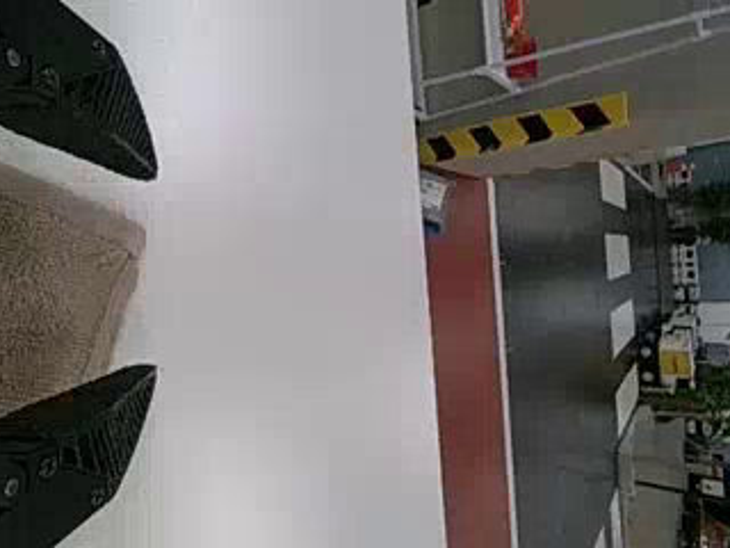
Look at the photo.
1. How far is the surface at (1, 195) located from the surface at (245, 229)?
4.6 in
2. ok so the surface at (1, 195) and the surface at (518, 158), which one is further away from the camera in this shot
the surface at (518, 158)
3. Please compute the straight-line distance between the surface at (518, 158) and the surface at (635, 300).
253.5 in
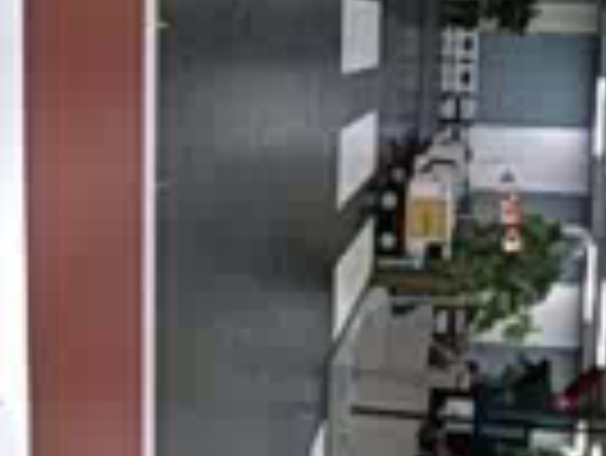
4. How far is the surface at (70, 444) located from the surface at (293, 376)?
116.1 in
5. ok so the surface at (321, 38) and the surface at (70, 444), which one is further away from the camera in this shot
the surface at (321, 38)
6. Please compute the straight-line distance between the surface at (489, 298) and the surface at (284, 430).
162.6 in
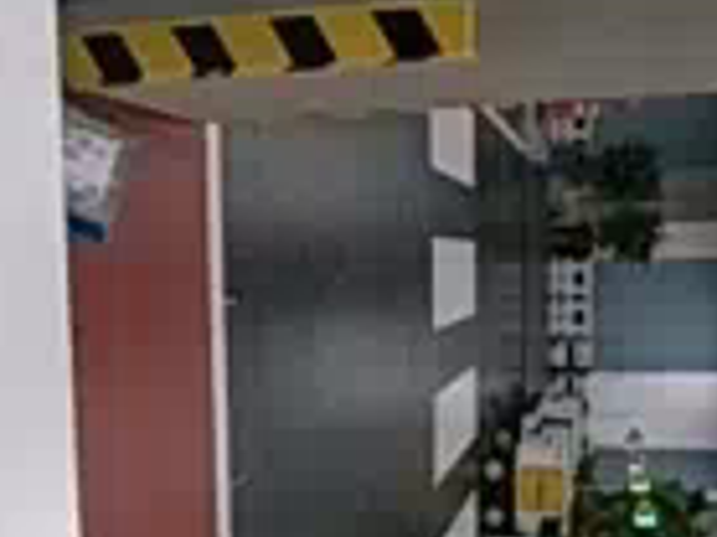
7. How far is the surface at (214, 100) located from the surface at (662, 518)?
295.0 in
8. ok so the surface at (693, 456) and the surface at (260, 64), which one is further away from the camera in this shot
the surface at (693, 456)
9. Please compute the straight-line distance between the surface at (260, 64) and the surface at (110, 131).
11.9 in
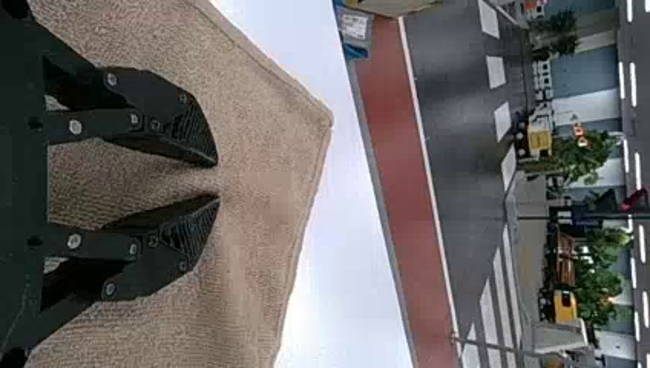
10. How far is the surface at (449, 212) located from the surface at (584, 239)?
428.2 in
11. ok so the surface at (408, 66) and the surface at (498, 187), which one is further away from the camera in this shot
the surface at (498, 187)
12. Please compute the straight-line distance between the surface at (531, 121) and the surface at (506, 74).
53.0 in
